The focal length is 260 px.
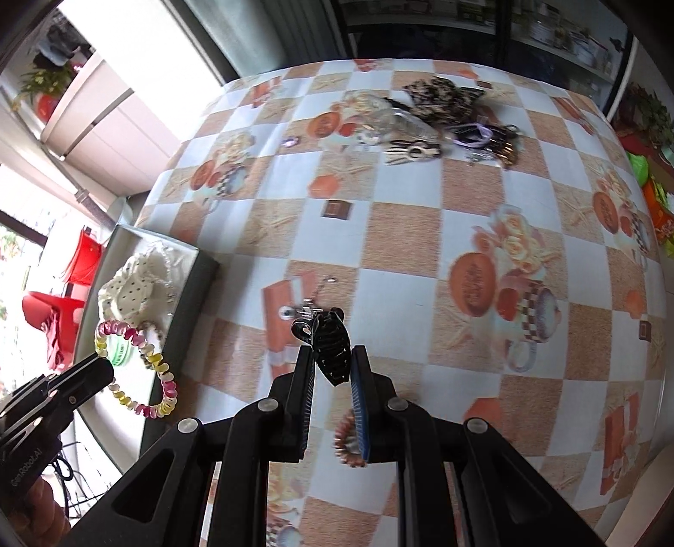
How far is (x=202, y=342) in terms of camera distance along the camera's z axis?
22.9cm

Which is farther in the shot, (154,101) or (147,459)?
(154,101)

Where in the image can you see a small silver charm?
[311, 306]

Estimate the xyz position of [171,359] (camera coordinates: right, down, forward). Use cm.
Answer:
(-16.0, 8.1, 21.0)

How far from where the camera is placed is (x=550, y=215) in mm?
191

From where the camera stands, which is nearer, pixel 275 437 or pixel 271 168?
pixel 275 437

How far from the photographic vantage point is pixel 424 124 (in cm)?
22.8

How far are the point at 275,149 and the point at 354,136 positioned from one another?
0.323 feet

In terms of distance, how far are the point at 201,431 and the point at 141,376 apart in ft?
0.854

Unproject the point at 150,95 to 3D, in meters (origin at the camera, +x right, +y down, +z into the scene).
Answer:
(-0.482, -0.482, 0.441)

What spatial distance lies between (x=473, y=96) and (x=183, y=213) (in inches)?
15.05

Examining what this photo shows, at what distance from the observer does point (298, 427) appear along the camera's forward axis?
6.8cm

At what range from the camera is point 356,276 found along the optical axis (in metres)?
0.216

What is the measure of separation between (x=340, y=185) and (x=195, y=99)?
544 mm

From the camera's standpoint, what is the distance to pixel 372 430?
6.9 centimetres

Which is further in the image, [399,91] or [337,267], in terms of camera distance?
[399,91]

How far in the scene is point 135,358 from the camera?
23.7 centimetres

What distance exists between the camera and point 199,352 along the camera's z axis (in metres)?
0.226
